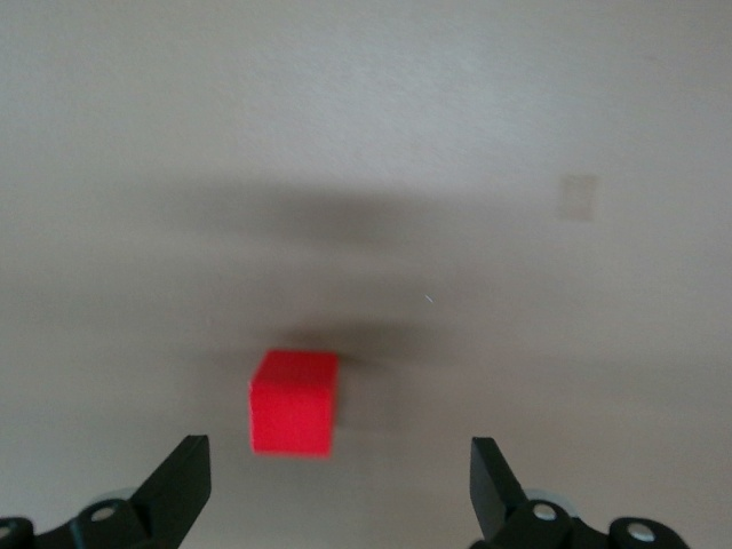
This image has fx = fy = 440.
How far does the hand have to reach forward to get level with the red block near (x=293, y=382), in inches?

4.2 inches

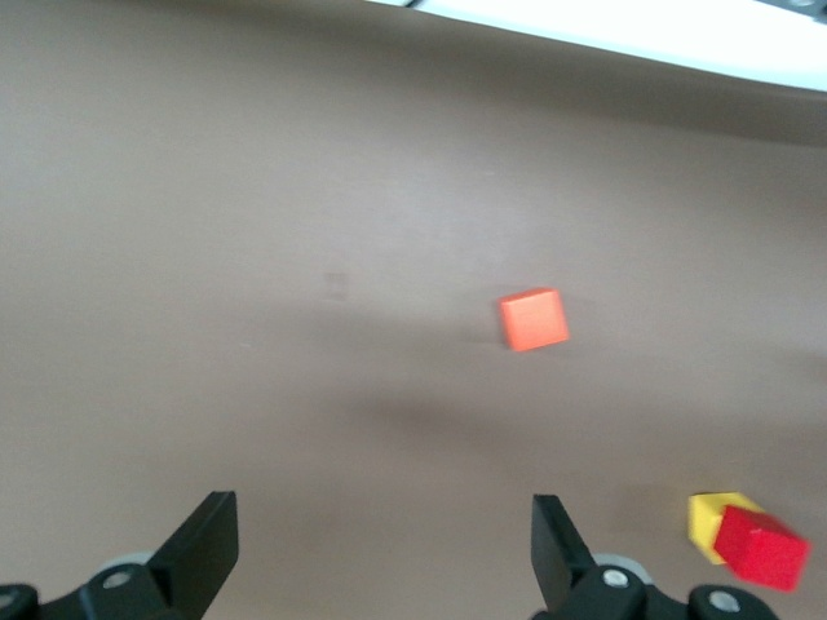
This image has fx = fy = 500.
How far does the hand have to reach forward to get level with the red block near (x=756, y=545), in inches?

10.1 inches

